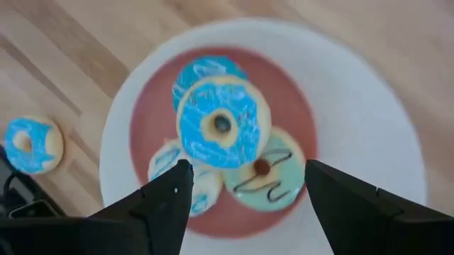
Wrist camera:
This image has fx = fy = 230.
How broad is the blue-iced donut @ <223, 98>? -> 3.1 inches
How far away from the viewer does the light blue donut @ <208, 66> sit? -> 8.6 inches
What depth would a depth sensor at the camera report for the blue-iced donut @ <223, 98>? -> 7.2 inches
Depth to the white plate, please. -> 8.8 inches
